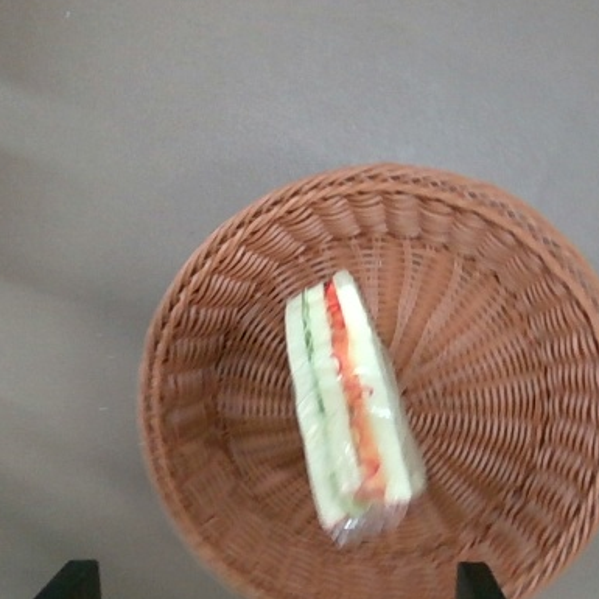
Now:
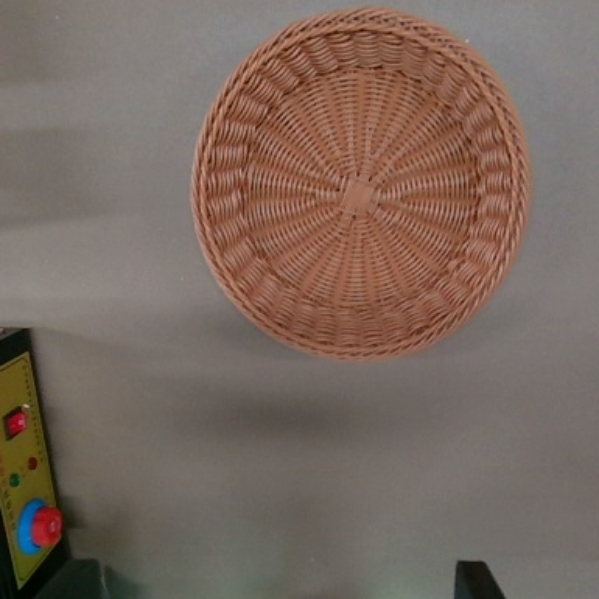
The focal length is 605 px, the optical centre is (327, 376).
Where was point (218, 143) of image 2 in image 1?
[218, 272]
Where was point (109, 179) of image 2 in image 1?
[55, 245]
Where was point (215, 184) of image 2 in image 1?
[193, 320]
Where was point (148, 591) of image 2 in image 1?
out of view
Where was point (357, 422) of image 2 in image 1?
out of view
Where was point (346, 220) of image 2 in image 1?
hidden
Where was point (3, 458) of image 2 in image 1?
out of view
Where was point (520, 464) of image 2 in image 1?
out of view
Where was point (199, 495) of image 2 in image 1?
out of view
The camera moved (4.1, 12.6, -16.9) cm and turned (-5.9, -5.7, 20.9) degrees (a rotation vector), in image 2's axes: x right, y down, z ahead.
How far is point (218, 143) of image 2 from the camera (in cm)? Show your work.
Same point in image 1: (218, 272)
Lens distortion: small
Corrected for the turn = (218, 272) rotated by (5.9, 5.7, -20.9) degrees = (235, 246)
Parallax in y = 246 - 143 = 103 px
Pixels from centre = 246 - 376 = -130 px
Depth = (focal length × move down - pixels from centre × move ahead) / parallax = (605 × 12.6 - (-130) × (-16.9)) / 103 = (7623 - 2197) / 103 = 5426 / 103 = 52.7 cm
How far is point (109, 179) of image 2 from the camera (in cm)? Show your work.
Same point in image 1: (55, 245)
Lens distortion: small
Corrected for the turn = (55, 245) rotated by (5.9, 5.7, -20.9) degrees = (80, 280)
Parallax in y = 280 - 179 = 101 px
Pixels from centre = 280 - 376 = -96 px
Depth = (focal length × move down - pixels from centre × move ahead) / parallax = (605 × 12.6 - (-96) × (-16.9)) / 101 = (7623 - 1622.4) / 101 = 6000.6 / 101 = 59.4 cm
